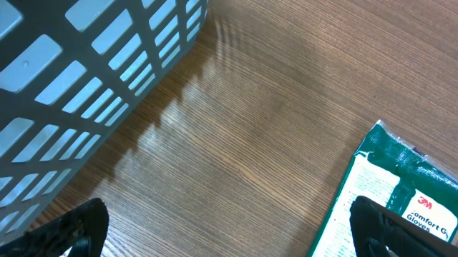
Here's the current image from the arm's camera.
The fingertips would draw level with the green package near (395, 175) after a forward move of 13.7 centimeters.
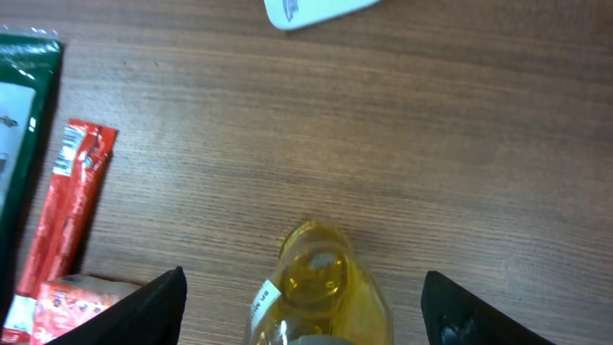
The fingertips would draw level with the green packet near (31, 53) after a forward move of 16.3 centimeters.
